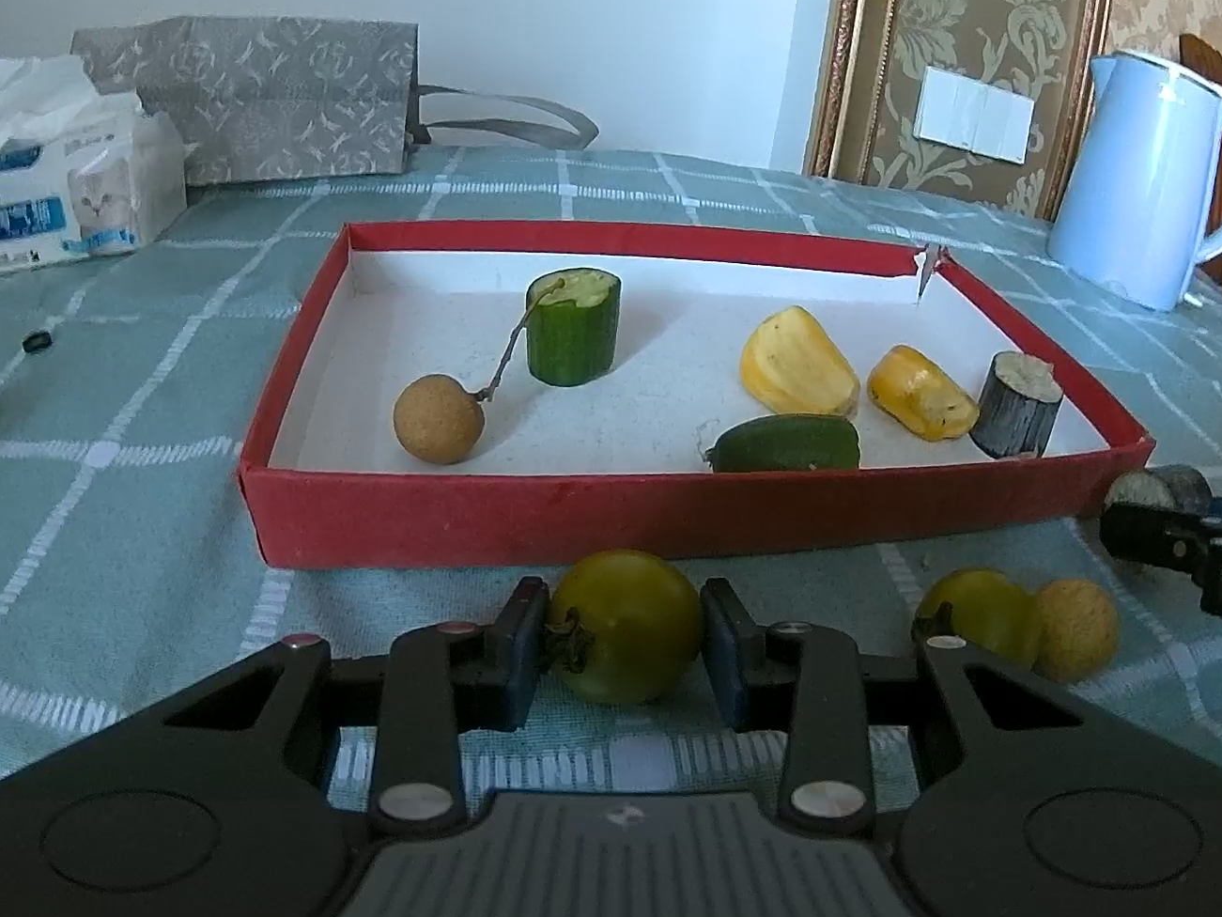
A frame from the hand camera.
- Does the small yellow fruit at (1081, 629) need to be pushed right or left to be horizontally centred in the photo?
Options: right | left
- left
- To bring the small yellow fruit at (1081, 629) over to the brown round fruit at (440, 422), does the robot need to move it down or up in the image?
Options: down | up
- up
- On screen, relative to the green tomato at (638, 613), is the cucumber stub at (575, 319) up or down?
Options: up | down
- up
